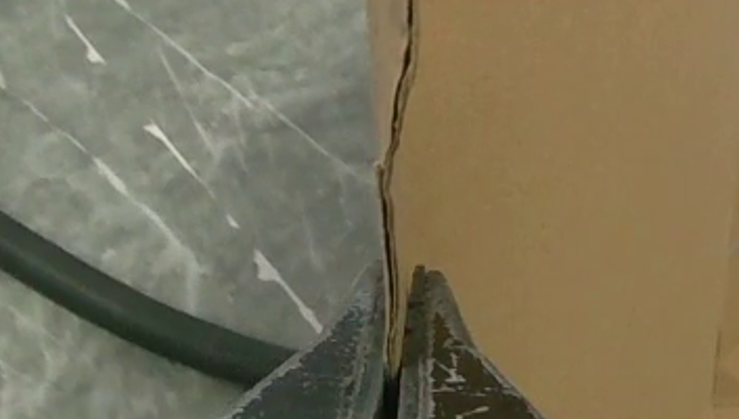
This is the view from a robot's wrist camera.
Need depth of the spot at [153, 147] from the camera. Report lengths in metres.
Around 0.550 m
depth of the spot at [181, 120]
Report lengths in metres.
Around 0.566 m
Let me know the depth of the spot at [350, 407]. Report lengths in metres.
Around 0.090 m
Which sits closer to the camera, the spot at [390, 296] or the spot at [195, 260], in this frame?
The spot at [390, 296]
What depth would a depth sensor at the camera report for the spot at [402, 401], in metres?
Around 0.094 m
